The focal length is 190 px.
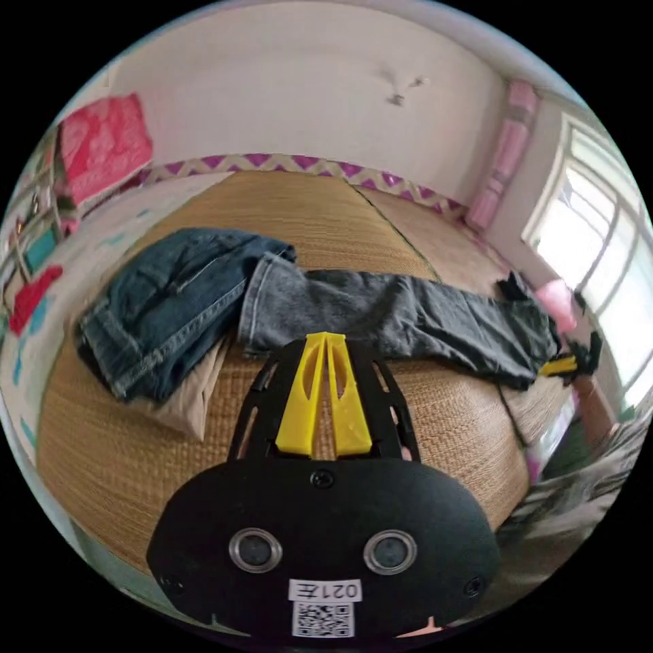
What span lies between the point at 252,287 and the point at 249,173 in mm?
1736

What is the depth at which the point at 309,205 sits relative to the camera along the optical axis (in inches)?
33.15

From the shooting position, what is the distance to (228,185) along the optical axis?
38.30 inches

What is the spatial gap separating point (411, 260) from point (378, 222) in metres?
0.374

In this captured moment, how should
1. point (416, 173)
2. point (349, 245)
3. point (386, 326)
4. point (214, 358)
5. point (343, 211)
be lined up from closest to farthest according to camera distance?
point (214, 358) → point (386, 326) → point (349, 245) → point (343, 211) → point (416, 173)

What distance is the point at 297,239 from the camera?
573mm

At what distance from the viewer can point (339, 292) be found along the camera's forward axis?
1.311 feet

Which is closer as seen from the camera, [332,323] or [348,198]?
[332,323]

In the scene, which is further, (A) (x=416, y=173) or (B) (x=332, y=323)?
(A) (x=416, y=173)

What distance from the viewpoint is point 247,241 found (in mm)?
369

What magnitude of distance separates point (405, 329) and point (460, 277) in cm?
57.1

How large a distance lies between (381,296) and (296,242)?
321 mm

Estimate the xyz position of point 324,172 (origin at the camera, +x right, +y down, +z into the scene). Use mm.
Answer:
(-38, -1617, 1552)

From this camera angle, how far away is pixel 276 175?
1.309 meters

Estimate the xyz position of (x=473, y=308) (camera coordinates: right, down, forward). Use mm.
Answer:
(500, -81, 547)

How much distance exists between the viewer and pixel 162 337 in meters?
0.197

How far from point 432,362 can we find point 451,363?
0.063m

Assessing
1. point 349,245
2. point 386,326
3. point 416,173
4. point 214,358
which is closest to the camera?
point 214,358

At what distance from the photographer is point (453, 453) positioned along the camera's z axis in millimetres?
257

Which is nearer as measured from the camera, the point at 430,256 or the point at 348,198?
the point at 430,256

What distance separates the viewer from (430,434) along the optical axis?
0.275 meters

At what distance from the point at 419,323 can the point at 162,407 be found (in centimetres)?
50.1

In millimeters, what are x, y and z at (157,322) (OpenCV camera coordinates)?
(-235, -13, 201)
